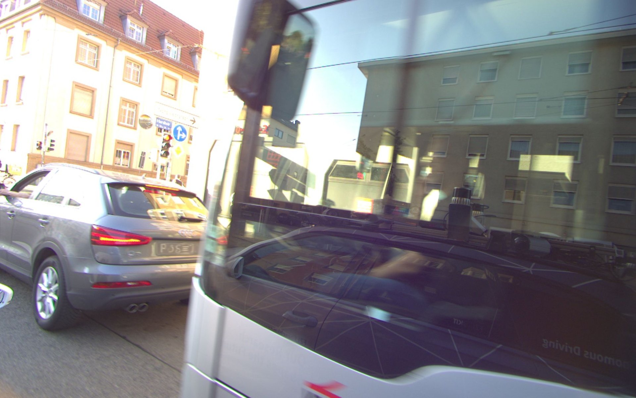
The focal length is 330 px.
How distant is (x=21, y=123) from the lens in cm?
2312

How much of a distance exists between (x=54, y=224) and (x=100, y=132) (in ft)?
90.1

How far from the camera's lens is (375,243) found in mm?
2226

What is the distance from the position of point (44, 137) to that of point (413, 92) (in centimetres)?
2952

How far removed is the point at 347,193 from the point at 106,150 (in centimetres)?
3046

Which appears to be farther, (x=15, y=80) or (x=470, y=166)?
(x=15, y=80)

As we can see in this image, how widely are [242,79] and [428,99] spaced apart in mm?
746

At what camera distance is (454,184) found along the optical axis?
1211mm

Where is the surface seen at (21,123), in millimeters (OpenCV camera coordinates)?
(-21135, -5737, 23149)

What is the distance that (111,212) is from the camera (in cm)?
304

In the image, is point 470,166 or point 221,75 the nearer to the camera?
point 470,166

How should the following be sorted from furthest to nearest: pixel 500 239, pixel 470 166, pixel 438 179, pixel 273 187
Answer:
pixel 273 187
pixel 438 179
pixel 500 239
pixel 470 166

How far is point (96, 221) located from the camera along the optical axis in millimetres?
2986

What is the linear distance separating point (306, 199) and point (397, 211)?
387 mm

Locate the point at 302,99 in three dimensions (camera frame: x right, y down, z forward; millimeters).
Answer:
(-66, -420, 1314)

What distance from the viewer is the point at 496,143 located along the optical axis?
106cm

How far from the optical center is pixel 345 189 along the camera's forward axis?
1.42 metres

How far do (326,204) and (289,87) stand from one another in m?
0.56

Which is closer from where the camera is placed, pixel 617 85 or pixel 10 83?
pixel 617 85

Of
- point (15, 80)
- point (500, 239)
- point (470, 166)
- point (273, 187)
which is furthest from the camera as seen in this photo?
point (15, 80)

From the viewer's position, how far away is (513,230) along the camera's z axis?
1011mm

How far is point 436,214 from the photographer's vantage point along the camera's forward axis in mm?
1288

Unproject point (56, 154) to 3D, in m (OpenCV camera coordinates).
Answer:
(-18.89, -3.66, 23.45)
